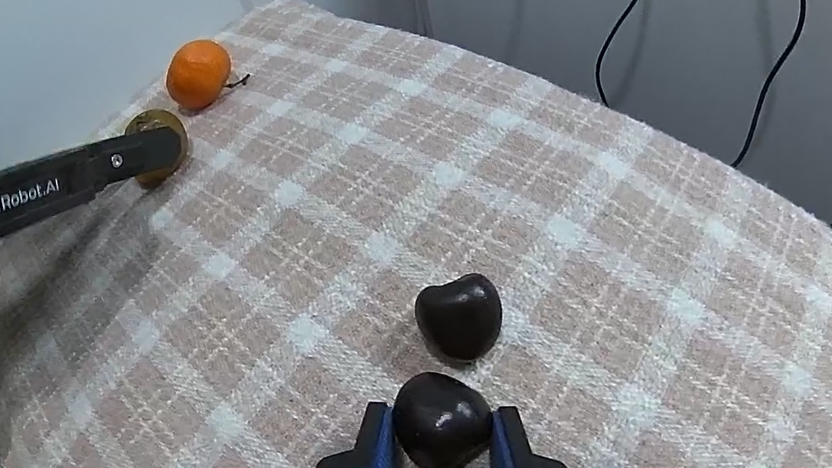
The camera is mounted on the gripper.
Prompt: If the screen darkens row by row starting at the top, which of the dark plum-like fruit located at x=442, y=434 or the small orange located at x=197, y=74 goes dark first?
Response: the small orange

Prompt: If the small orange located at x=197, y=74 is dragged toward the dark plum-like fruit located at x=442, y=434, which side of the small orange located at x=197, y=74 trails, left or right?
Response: left

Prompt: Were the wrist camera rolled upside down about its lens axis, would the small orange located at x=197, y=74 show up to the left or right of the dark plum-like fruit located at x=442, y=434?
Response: right

